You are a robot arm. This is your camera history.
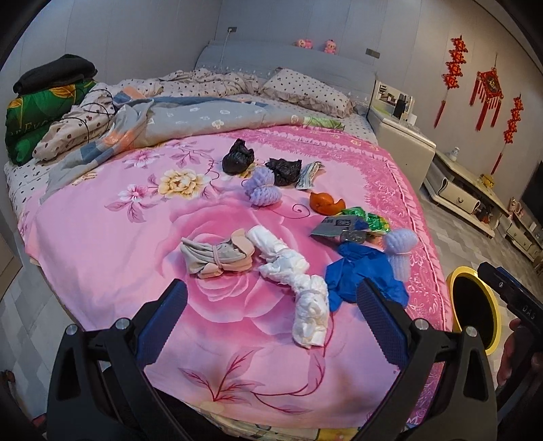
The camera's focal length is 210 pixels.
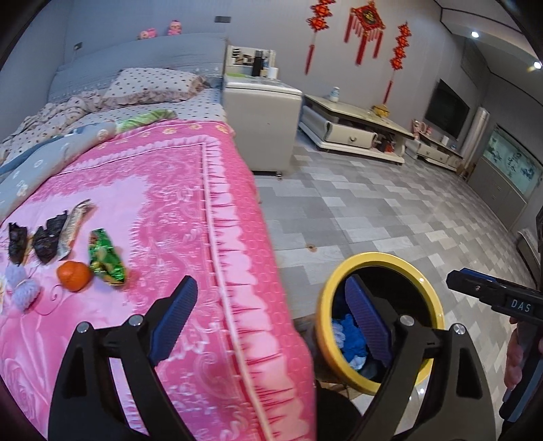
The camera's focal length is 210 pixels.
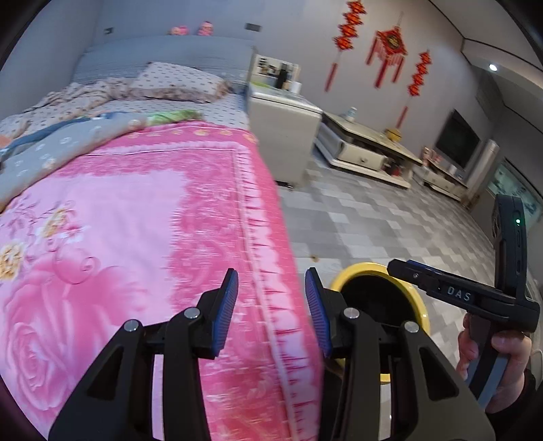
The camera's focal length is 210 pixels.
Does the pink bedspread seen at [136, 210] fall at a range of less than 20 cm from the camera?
No.
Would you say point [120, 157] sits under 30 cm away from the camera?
No.
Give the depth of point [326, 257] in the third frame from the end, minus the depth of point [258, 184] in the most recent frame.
-18.0 cm.
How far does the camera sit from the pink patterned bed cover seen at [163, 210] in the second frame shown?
About 30.6 cm.
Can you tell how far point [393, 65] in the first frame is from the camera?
About 153.4 cm.
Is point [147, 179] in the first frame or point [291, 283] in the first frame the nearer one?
Point [291, 283] in the first frame.
